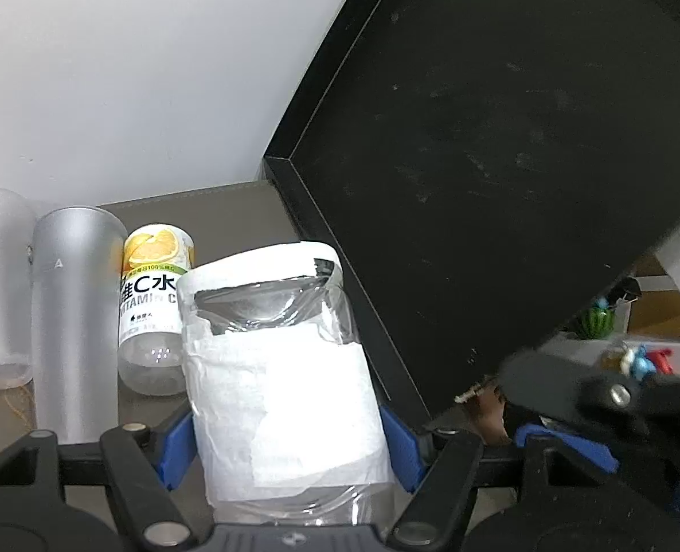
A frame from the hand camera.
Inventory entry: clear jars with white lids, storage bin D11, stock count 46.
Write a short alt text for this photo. Gripper holding a white-lidded clear container near bottles
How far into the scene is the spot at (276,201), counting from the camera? Roughly 47.0 cm
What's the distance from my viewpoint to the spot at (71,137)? Roughly 34.9 cm
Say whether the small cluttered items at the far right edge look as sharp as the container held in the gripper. No, the items at the far right edge look softer and less detailed than the held container.
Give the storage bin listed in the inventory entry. D11
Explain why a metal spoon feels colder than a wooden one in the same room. Metal conducts heat away from your hand faster than wood does, so it feels colder at the same temperature.
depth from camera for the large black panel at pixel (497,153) Roughly 30.1 cm
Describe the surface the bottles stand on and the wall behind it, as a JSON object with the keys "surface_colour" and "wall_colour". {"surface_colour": "grey-brown", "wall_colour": "white"}
